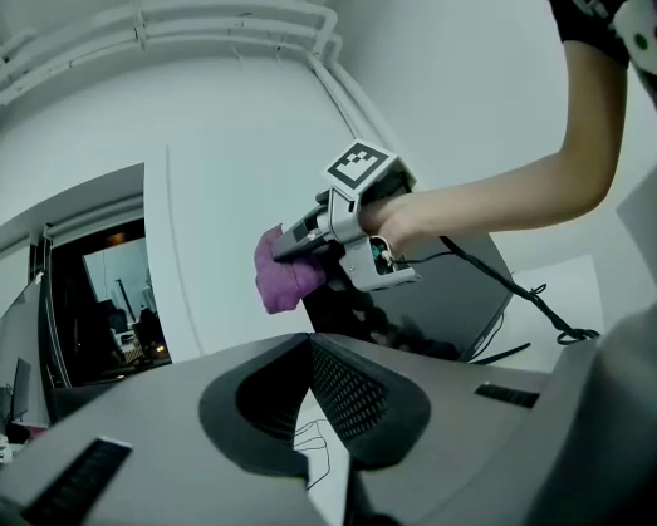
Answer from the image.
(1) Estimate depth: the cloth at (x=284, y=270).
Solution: The camera is separated from the cloth at (x=284, y=270) by 0.241 m.
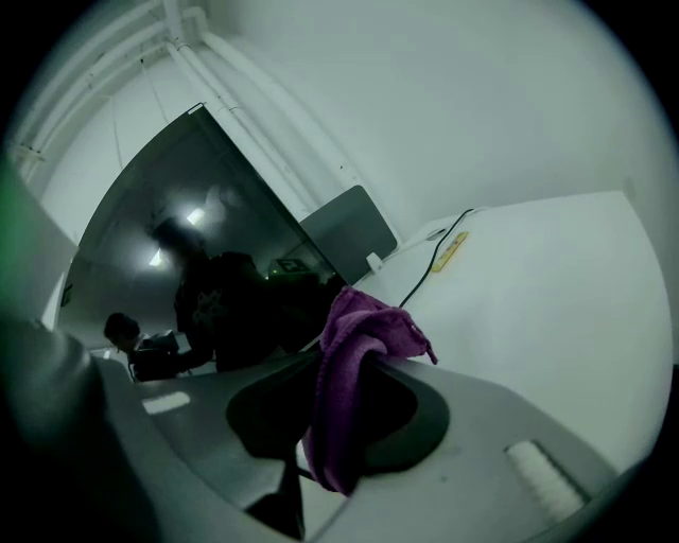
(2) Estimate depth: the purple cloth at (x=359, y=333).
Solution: The camera is separated from the purple cloth at (x=359, y=333) by 0.100 m.
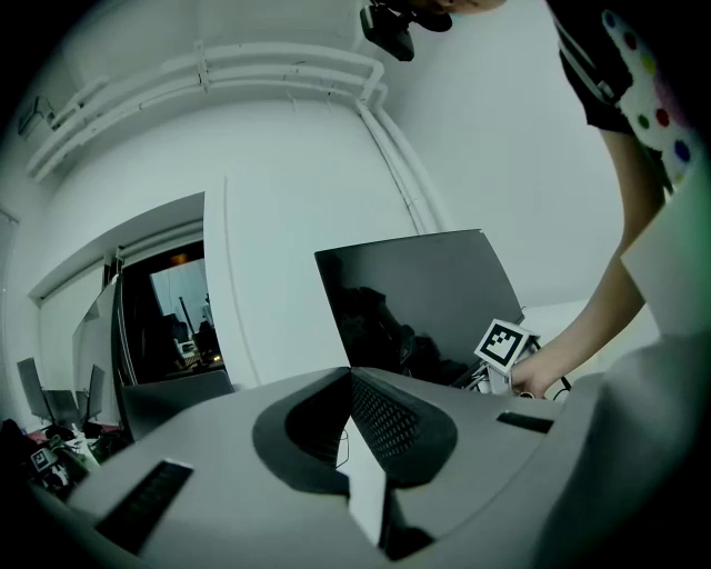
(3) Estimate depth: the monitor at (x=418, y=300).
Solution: The camera is separated from the monitor at (x=418, y=300) by 0.353 m.
